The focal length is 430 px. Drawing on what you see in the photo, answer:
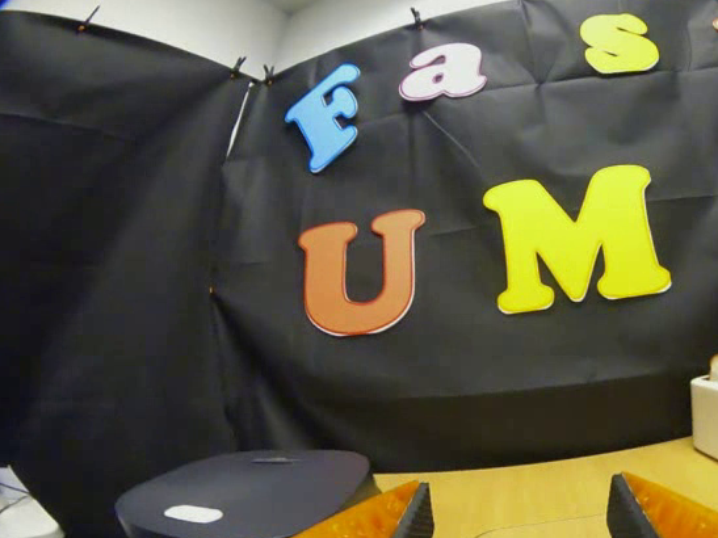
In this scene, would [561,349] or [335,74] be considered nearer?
[561,349]

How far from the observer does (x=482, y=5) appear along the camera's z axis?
2.962 ft

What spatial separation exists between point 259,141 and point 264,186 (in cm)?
18.4

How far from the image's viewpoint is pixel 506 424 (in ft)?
2.255

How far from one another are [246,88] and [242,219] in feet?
1.813

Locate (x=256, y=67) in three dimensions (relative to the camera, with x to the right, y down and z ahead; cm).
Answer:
(-42.9, -77.4, 127.8)

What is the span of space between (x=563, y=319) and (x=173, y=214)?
0.972 metres

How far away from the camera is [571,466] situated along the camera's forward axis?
58.7cm

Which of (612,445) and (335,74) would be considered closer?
(612,445)

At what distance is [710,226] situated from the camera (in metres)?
0.526

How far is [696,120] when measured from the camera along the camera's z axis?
561mm

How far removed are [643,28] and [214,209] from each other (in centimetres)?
118.0

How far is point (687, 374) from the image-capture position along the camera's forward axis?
1.744ft

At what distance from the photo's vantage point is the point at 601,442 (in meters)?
0.605

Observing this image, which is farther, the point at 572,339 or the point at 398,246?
the point at 398,246

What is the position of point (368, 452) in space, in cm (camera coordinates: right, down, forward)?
(-0.6, 42.6, 80.2)

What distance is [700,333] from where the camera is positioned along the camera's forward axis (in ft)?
1.717

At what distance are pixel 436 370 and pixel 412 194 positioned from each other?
412 millimetres

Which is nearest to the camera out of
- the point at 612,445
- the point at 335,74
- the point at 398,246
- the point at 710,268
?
the point at 710,268

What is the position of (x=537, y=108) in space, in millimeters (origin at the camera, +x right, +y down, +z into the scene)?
(339, -394, 758)

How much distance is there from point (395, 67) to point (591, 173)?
2.030ft

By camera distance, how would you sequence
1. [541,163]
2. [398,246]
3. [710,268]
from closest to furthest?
[710,268]
[541,163]
[398,246]

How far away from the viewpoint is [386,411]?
0.791 m
